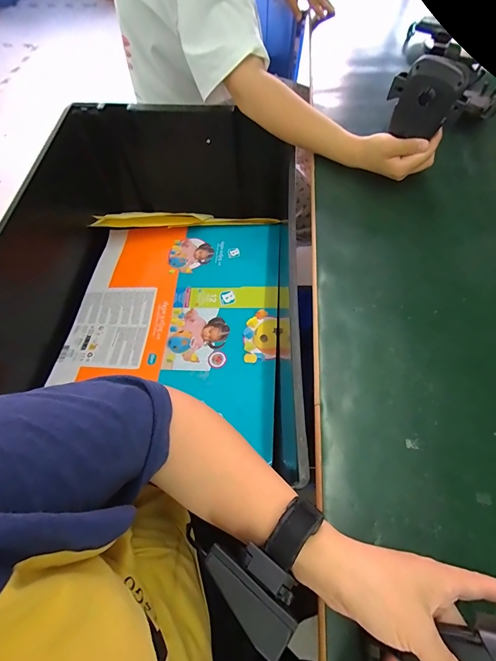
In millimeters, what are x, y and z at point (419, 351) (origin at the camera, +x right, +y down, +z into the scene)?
(193, 23, 362)

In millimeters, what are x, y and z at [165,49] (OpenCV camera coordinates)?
(-156, -534, 611)

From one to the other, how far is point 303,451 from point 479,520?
6.33 inches

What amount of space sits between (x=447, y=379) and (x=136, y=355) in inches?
18.64

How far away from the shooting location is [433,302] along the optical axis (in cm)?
38.5

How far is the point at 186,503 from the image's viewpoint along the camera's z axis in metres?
0.27

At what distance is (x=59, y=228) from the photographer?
0.64 m

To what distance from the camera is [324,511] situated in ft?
0.96

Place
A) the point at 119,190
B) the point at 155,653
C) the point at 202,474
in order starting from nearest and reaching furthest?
the point at 155,653 → the point at 202,474 → the point at 119,190

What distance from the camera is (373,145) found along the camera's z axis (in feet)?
1.48

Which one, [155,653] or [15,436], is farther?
[155,653]

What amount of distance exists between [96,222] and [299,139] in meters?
0.44

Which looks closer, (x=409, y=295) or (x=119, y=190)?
(x=409, y=295)

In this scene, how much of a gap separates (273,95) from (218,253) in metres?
0.28

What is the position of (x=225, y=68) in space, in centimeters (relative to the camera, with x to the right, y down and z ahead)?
(-3.4, -39.8, 48.9)

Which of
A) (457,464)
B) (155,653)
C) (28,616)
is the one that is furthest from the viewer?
(457,464)

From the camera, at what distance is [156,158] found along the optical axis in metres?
0.66

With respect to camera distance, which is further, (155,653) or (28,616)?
(155,653)

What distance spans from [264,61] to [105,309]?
50.5cm

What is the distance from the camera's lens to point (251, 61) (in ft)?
1.62

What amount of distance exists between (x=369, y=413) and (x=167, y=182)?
25.05 inches

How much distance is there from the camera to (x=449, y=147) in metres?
0.51

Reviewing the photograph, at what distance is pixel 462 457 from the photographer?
0.31 m
